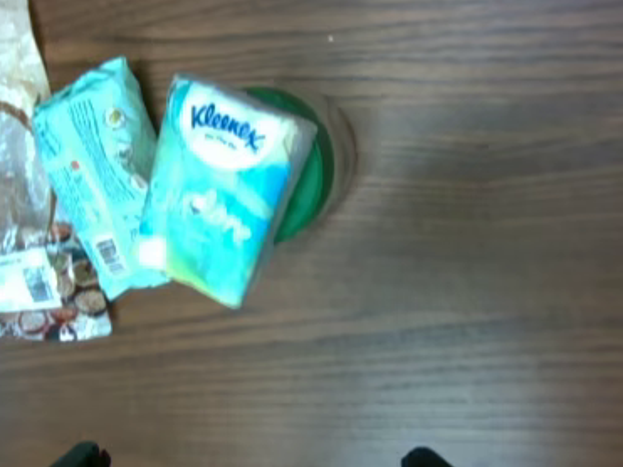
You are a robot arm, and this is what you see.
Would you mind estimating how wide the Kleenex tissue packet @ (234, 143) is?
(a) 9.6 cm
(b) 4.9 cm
b
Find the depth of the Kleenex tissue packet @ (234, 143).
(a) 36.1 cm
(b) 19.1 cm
b
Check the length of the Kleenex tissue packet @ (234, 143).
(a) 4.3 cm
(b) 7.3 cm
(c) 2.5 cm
b
